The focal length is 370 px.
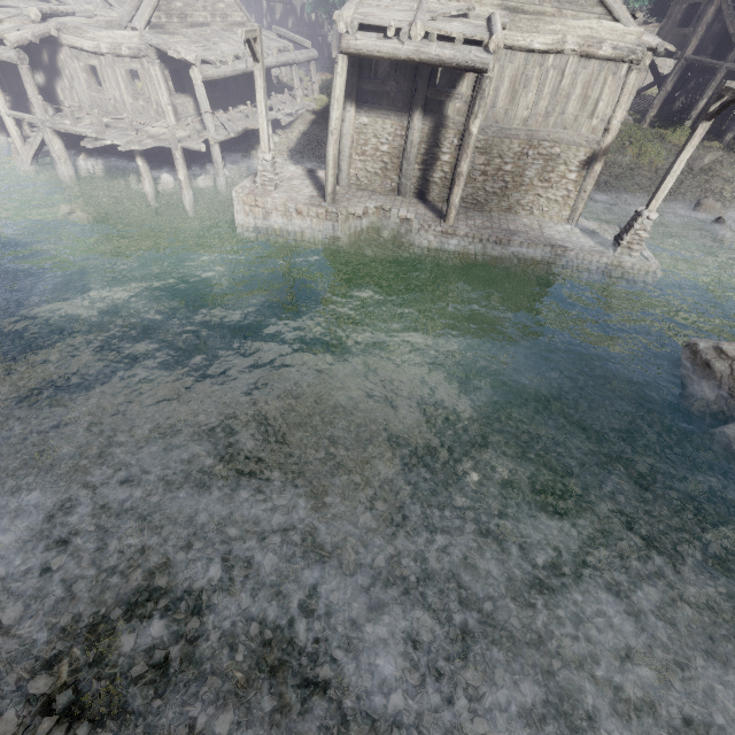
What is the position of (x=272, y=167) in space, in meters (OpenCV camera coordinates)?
(-3.66, -7.74, 14.19)

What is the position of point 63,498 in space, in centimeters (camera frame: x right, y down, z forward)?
(-537, 232, 650)

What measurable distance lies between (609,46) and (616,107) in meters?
1.80

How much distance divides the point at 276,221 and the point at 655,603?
15.3 metres

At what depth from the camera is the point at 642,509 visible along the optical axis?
7.23 metres

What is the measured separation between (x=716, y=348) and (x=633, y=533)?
5461 mm

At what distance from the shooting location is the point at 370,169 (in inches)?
602

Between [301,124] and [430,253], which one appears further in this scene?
[301,124]

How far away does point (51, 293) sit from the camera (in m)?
11.3

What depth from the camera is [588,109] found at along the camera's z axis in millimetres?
12789

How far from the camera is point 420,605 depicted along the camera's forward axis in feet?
18.4

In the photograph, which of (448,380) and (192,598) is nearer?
(192,598)

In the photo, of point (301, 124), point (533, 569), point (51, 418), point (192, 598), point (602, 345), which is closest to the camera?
point (192, 598)

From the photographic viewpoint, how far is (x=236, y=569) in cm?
575

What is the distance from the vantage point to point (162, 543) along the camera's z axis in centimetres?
602

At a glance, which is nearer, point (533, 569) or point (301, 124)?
point (533, 569)

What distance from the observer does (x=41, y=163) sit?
750 inches

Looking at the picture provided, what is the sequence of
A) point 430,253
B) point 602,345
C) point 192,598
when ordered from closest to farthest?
point 192,598 → point 602,345 → point 430,253

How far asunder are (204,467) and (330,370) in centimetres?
378

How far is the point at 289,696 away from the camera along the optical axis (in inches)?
181

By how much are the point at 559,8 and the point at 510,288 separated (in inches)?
335

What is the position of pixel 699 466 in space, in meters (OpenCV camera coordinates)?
(7.36, 2.20, 8.13)

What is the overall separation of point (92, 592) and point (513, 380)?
9.53m
